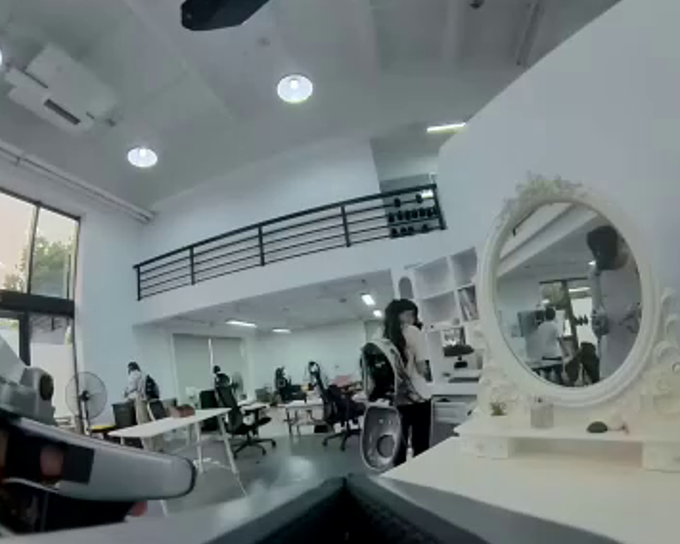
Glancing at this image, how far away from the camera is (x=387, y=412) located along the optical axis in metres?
1.716

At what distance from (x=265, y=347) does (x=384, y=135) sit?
16.287 ft

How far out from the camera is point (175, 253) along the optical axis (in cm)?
544.4

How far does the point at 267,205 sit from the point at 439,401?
4.525m

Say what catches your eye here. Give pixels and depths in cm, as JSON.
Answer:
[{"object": "black-railed mezzanine balcony", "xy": [280, 246], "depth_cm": 505.3}]

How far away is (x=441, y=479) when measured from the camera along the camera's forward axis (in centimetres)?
65.6

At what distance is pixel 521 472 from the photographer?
1.921ft

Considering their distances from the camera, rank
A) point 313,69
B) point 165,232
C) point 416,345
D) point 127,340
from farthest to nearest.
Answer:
point 165,232 → point 127,340 → point 313,69 → point 416,345

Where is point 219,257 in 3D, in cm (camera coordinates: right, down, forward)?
(-225.0, -31.7, 523.6)

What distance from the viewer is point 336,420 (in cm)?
335.2

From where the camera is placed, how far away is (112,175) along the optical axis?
4.801 meters

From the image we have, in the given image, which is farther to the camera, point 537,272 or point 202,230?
point 202,230

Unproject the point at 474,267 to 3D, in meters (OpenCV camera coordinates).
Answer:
(1.156, -0.069, 2.384)

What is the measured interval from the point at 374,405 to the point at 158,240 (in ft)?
19.221

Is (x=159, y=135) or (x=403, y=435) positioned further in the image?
(x=159, y=135)

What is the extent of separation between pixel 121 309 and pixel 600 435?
22.127 ft

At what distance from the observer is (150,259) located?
5.501 m

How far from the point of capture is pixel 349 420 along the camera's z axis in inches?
131.04
